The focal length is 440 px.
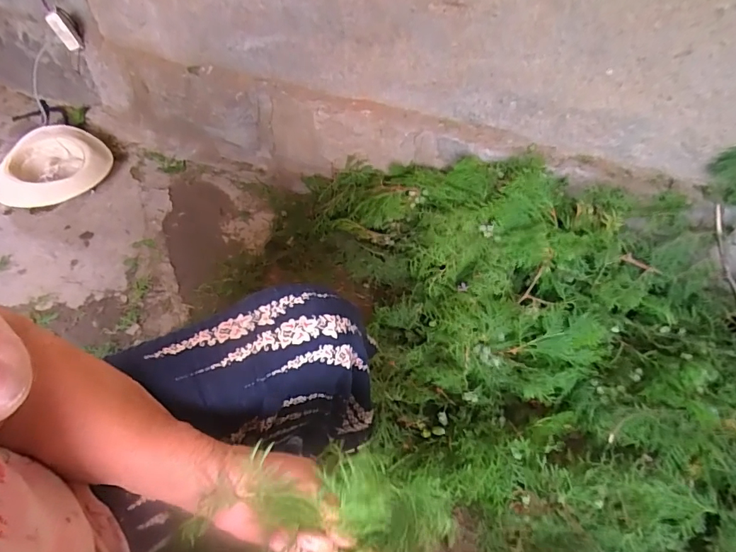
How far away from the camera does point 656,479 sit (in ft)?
2.23

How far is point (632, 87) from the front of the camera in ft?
2.59

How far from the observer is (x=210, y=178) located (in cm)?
117.0

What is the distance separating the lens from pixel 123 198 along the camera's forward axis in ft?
3.61

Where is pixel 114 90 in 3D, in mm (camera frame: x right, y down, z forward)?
(-726, -530, 1172)

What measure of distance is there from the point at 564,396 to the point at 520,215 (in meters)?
0.32

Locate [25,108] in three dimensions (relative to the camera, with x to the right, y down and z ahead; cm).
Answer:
(-110.7, -54.0, 129.5)

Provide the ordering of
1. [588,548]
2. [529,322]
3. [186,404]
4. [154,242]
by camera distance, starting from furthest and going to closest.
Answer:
[154,242] → [529,322] → [588,548] → [186,404]

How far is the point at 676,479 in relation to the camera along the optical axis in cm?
68.2

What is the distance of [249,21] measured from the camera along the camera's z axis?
93.7cm

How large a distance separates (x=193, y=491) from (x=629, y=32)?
84.6cm

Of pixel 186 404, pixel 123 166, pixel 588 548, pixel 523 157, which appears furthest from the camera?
pixel 123 166

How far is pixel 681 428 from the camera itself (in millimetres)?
683

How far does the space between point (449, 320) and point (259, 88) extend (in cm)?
67.5

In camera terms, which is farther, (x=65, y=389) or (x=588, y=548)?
(x=588, y=548)

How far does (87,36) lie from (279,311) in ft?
3.98

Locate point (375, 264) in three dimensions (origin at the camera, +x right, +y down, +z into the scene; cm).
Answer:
(1.1, -2.3, 93.8)

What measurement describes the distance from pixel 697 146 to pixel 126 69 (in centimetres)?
129.1

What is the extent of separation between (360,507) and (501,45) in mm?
800

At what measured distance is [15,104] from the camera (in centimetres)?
132.1

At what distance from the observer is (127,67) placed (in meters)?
1.10

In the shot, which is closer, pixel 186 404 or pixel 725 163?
pixel 186 404

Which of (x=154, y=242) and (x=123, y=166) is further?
(x=123, y=166)
